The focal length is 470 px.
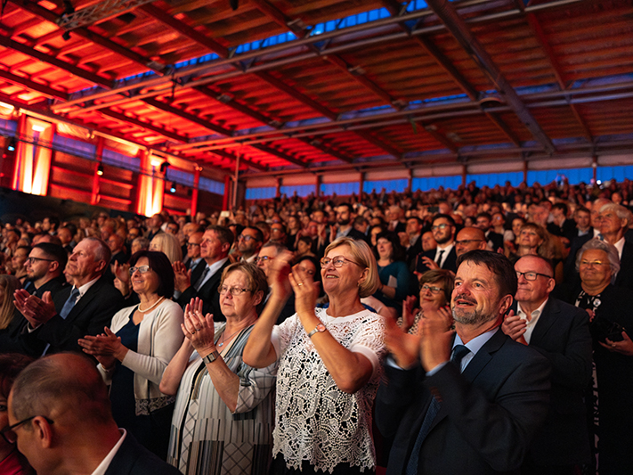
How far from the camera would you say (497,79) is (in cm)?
914

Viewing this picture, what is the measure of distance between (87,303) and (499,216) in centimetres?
502

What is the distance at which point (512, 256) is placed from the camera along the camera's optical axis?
4053 millimetres

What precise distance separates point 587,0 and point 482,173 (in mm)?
9961

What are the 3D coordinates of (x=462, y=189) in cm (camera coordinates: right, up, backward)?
(389, 128, -1235)

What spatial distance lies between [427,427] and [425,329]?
321mm

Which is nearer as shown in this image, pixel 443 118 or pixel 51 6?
pixel 51 6

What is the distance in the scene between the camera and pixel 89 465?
1.09 metres

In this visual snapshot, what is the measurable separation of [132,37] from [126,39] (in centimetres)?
16

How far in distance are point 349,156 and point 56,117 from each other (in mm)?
9657

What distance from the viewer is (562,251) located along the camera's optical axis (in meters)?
4.07

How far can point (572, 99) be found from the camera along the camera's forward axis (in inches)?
406

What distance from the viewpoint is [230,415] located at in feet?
6.42

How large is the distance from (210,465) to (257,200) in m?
17.3

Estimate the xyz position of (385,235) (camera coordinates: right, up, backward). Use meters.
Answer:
(0.66, 0.02, -4.41)

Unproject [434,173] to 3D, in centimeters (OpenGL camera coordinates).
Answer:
(433, 236, -1709)

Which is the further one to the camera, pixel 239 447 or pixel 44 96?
pixel 44 96

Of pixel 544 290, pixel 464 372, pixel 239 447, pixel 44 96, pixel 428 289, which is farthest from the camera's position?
pixel 44 96

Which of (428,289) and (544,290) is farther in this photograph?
(428,289)

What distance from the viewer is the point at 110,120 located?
49.5 feet

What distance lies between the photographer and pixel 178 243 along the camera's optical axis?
367 cm

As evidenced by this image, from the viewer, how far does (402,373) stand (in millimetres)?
1402

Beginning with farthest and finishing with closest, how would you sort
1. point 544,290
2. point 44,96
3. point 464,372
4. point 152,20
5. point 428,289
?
point 44,96, point 152,20, point 428,289, point 544,290, point 464,372
